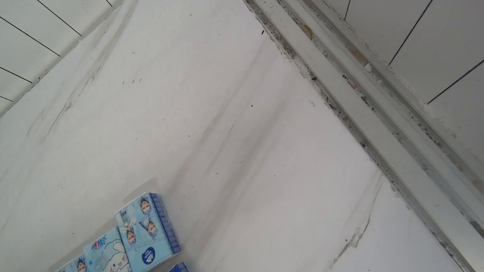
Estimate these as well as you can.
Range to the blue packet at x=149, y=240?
~243 mm

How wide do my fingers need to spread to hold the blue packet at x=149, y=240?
~56 mm

